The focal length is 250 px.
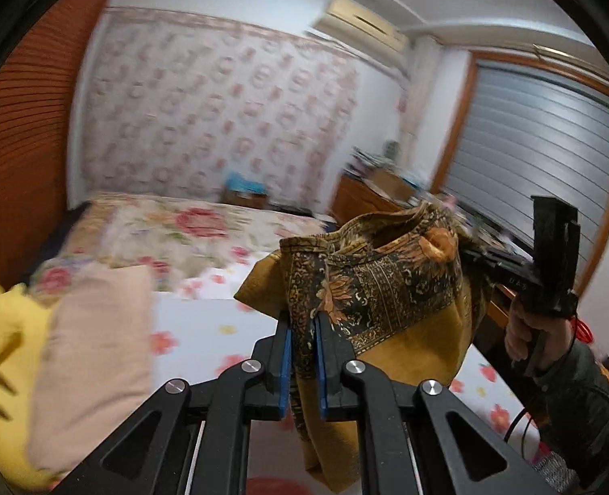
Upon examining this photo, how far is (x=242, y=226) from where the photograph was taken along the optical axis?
3.930 ft

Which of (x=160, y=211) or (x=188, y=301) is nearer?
(x=188, y=301)

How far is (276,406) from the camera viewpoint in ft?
0.20

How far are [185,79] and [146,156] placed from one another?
2.141 feet

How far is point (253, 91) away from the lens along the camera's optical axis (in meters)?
1.63

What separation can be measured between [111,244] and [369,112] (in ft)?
7.48

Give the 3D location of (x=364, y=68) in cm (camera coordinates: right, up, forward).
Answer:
(54.2, 164.5, 180.6)

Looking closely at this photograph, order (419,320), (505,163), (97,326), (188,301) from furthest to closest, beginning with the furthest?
(505,163) > (188,301) > (97,326) > (419,320)

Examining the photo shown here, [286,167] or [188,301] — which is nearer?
[188,301]

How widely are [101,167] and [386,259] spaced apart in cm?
216.3

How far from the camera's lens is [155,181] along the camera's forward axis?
166.6 centimetres

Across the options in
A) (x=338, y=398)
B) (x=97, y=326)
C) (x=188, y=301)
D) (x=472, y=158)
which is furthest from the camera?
(x=472, y=158)

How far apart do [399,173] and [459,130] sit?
0.71 meters

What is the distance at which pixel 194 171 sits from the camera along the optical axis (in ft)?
5.81

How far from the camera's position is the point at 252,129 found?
179.8 centimetres

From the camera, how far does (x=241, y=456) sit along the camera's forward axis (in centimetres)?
4.2

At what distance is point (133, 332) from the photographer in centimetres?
20.5

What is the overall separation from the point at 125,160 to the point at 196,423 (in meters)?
2.09

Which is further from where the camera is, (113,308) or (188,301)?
(188,301)

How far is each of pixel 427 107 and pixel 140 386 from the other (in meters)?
2.57

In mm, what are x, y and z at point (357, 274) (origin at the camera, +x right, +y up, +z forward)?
(28, -14, 128)

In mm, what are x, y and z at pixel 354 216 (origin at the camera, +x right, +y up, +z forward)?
(429, 272, 2133)

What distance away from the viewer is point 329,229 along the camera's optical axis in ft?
5.17
